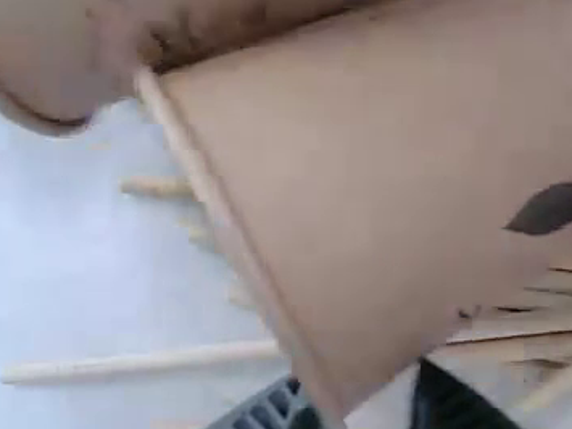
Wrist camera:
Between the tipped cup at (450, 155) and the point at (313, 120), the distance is 2 cm.
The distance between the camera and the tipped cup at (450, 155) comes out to 11 cm.
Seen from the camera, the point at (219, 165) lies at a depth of 10 cm.
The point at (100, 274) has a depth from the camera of 22 cm.
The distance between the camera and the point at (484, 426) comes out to 11 cm.
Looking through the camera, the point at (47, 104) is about 12 cm away.
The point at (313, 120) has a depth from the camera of 11 cm.
